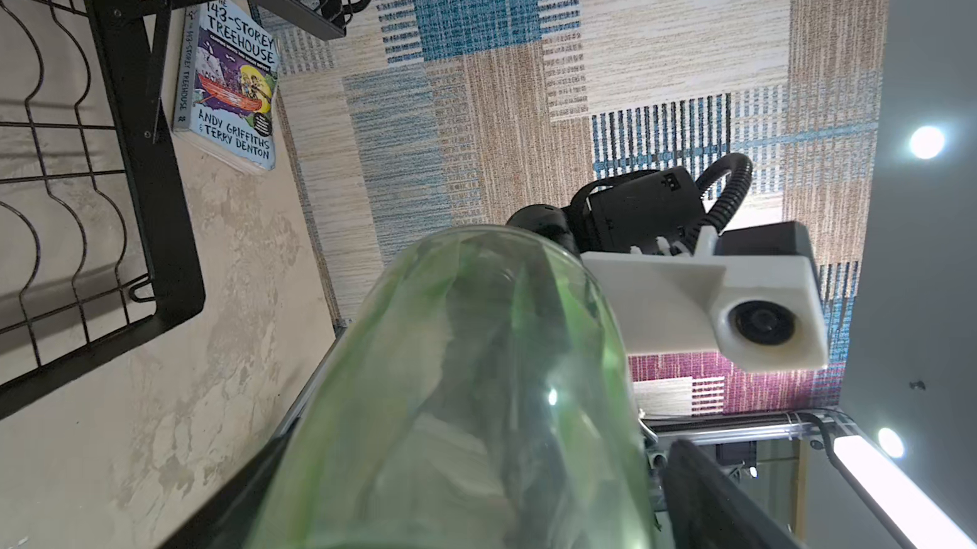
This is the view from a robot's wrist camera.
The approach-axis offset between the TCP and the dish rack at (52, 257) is 22 cm.
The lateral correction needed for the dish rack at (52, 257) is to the left.
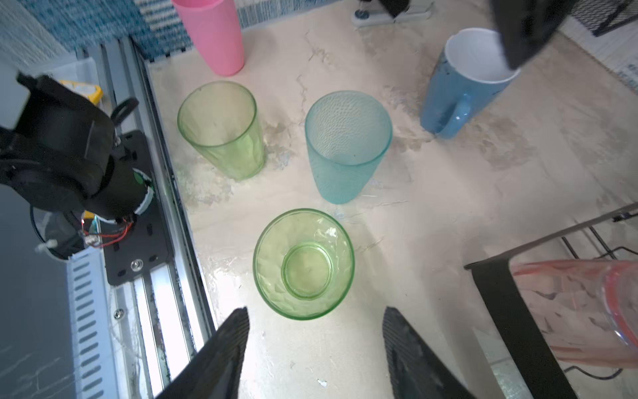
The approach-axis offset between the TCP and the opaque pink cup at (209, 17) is 30 cm.
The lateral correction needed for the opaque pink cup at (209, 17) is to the left.
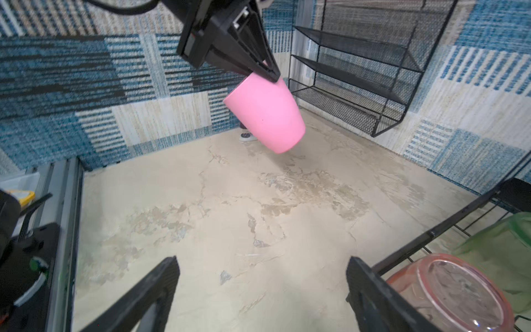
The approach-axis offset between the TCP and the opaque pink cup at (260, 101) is 16 cm.
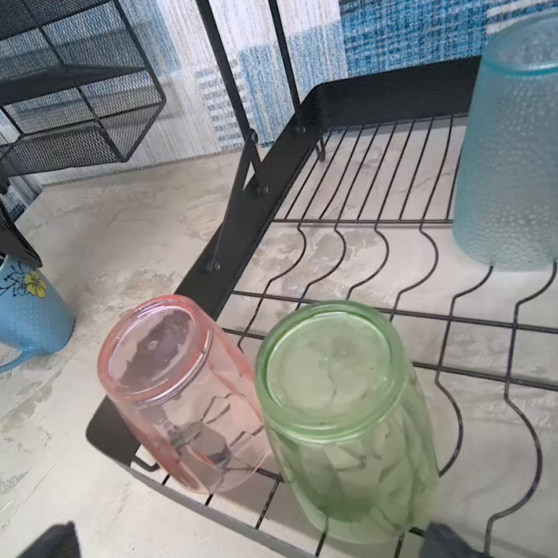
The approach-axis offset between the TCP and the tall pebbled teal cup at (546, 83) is 16 cm.
